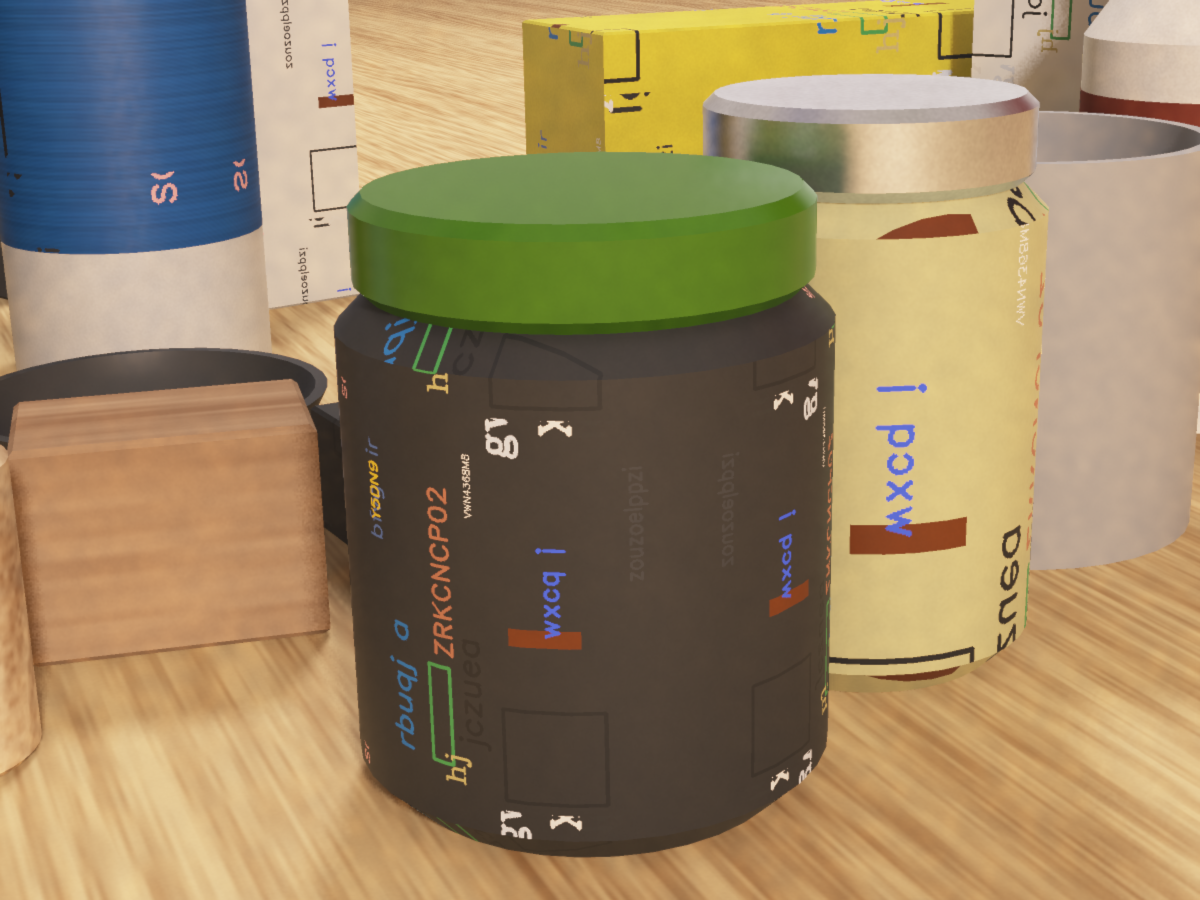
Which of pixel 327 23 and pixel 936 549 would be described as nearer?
pixel 936 549

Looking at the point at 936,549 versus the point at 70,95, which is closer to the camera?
the point at 936,549

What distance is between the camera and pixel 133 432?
34.0cm

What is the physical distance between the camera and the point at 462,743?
26.5cm

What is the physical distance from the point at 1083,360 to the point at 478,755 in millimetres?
165

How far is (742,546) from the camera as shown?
0.26 metres

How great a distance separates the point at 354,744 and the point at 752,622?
8.2 cm

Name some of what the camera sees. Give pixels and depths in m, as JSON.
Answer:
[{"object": "jar", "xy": [588, 494], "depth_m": 0.249}]

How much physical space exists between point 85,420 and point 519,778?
131 millimetres

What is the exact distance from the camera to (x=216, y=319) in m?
0.53

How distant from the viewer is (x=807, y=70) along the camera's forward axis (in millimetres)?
553

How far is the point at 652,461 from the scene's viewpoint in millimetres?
249

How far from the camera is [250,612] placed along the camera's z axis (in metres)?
0.35

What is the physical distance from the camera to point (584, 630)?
255 millimetres

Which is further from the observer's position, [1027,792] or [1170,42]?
[1170,42]

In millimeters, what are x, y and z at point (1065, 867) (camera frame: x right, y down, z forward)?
(67, 60, 267)

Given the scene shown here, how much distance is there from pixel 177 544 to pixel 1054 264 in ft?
0.58

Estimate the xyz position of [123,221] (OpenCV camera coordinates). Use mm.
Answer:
(-132, -63, 512)
